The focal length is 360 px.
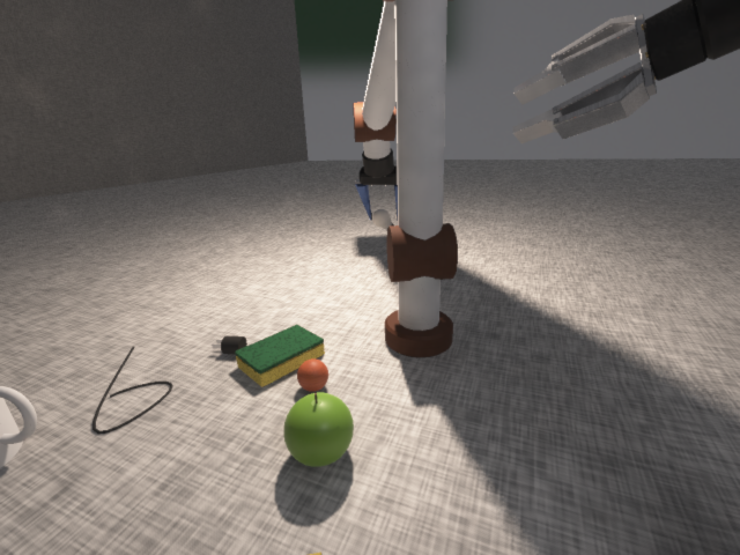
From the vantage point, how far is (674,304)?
2.164 ft

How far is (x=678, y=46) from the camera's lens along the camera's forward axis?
0.957 ft

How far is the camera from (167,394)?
46.3 cm

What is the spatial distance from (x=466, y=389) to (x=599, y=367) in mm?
194

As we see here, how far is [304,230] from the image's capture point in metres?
1.267

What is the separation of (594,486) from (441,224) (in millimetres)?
326

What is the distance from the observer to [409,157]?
18.08 inches

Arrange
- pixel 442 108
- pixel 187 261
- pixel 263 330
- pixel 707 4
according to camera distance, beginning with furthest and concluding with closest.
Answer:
pixel 187 261 > pixel 263 330 > pixel 442 108 > pixel 707 4

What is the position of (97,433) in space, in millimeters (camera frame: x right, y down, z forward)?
(-303, 173, 405)

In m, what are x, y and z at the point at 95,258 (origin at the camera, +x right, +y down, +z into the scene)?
(-0.780, -0.054, 1.033)

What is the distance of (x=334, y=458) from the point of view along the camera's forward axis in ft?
1.118

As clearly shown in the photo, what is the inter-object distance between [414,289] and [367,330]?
0.453 feet

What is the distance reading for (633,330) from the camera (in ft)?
1.907

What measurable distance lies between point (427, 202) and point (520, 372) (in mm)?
259

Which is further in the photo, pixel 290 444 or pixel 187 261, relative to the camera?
pixel 187 261

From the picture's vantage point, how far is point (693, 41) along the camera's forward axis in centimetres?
28.6

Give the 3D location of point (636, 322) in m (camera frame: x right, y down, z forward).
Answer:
(0.443, 0.074, 0.605)

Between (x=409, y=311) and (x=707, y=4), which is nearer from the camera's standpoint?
(x=707, y=4)

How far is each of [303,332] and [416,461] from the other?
0.856 feet

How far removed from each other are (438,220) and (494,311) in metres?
0.255

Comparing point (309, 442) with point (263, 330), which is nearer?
point (309, 442)

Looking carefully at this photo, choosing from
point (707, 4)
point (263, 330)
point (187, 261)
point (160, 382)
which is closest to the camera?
point (707, 4)

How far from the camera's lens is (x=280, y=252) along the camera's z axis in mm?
1032
